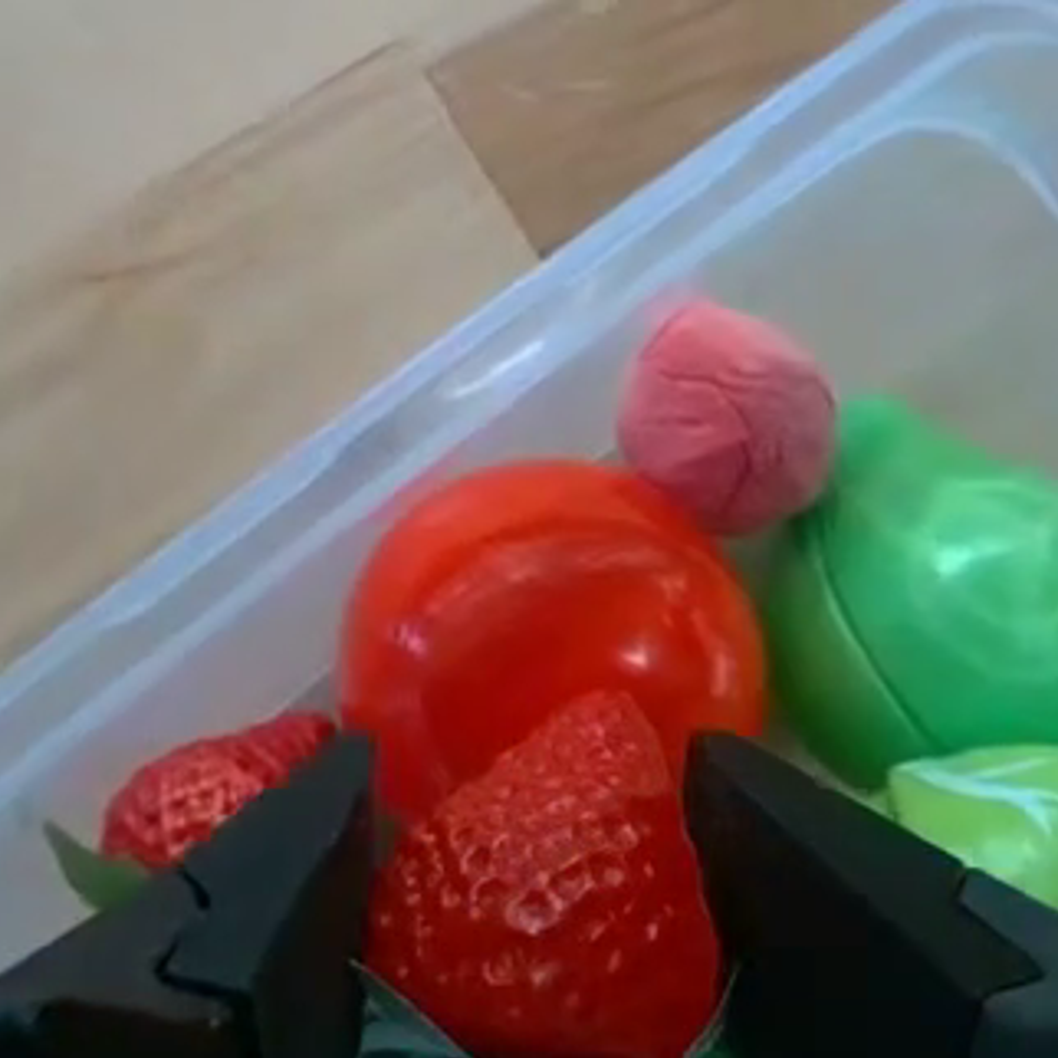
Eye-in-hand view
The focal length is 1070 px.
1. In a NumPy image array indexed as img[row, col] with row 0 at the top, is the row index of the strawberry at x=540, y=888 larger than that of the red tomato at x=543, y=609?
yes
2. Were the photo printed and hung upside down on a wall, which of the strawberry at x=540, y=888 or the red tomato at x=543, y=609 would be seen nearer the ceiling?
the strawberry
